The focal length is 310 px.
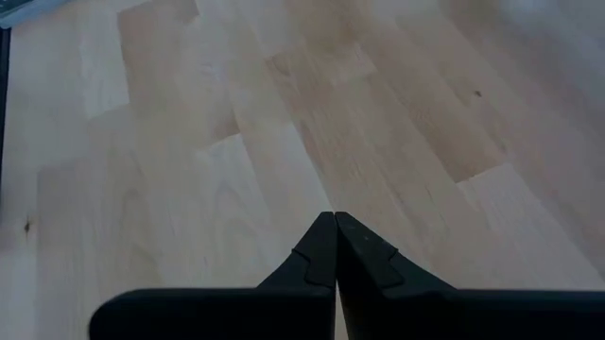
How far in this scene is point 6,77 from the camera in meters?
0.313

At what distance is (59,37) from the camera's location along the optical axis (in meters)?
0.331

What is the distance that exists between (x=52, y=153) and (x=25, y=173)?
26 mm

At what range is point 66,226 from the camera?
0.768 ft

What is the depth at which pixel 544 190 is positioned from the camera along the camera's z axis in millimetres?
209

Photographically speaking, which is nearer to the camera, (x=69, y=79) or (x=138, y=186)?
(x=138, y=186)

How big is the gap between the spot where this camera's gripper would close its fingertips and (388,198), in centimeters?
11.9

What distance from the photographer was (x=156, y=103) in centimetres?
27.7

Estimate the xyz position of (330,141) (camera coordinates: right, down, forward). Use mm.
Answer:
(20, -25, 242)

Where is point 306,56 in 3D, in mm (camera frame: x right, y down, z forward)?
(2, -108, 283)

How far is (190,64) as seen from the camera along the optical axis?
29.3 centimetres

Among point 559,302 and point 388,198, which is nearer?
point 559,302

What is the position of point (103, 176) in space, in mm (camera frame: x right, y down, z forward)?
(-167, 3, 250)

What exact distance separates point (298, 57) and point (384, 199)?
6.15 inches

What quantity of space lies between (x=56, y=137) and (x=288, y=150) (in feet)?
0.704

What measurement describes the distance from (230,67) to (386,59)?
0.144 metres

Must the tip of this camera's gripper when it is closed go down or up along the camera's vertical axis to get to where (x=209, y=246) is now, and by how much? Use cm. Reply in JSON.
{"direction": "down", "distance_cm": 3.4}

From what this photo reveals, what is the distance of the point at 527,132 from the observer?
228 millimetres

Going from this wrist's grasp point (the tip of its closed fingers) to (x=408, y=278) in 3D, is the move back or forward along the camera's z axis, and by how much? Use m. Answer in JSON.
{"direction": "back", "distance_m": 0.049}

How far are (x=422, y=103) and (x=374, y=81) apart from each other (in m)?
0.044

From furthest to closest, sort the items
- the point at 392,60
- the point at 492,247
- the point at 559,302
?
the point at 392,60 → the point at 492,247 → the point at 559,302

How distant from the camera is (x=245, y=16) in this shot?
31.5cm

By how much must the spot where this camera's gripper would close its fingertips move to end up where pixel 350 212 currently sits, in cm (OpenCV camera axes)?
(2.1, 1.0, 10.7)

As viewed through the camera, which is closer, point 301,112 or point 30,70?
point 301,112

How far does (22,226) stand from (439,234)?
315 mm

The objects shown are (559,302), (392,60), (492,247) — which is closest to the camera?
(559,302)

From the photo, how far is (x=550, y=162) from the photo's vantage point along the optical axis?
0.710 ft
